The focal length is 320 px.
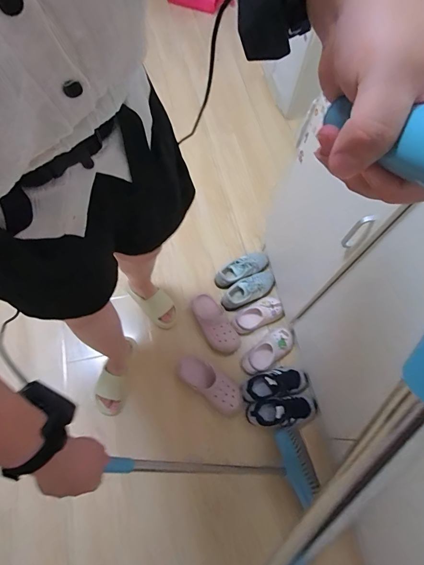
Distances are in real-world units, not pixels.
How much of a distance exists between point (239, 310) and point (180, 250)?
34.8cm

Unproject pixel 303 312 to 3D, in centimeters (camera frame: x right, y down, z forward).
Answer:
(31.1, 10.2, 109.1)

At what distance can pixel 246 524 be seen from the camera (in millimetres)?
988

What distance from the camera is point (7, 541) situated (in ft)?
2.843

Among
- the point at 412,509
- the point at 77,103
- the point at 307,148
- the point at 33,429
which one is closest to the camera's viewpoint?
the point at 77,103

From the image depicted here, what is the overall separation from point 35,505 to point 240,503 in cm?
61.2

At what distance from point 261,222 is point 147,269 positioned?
617mm

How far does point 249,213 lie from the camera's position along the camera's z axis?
1.439m

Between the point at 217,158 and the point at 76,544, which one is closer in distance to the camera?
the point at 76,544

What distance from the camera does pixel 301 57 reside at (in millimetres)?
1514

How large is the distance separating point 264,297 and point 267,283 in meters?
0.073

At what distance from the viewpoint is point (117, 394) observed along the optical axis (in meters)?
1.052

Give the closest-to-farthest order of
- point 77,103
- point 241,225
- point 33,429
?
point 77,103
point 33,429
point 241,225

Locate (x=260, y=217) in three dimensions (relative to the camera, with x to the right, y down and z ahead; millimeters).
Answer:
(218, -289, 1433)

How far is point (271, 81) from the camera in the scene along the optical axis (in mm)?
1736

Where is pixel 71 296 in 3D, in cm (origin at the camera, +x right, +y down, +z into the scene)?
(-25.1, 2.4, 57.1)

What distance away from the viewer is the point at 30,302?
22.05 inches

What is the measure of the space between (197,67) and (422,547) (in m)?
2.307

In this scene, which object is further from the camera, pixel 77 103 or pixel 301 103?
pixel 301 103

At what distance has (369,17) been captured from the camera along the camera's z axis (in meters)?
0.145

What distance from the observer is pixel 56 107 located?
0.203m

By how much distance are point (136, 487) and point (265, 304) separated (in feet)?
2.372

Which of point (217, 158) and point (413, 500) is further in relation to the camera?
point (217, 158)
